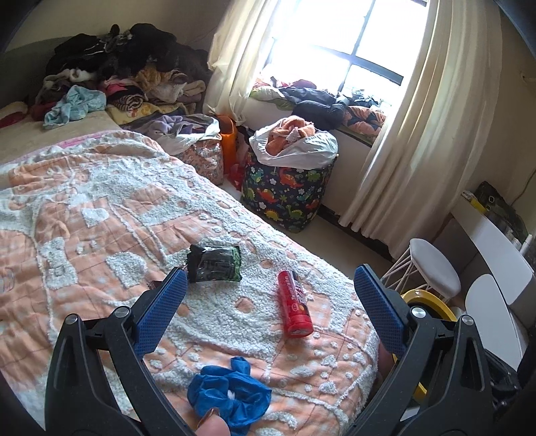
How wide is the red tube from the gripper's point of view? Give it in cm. 3.0
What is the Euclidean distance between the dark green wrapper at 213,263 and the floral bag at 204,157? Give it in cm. 111.8
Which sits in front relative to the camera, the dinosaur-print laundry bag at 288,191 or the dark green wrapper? dark green wrapper
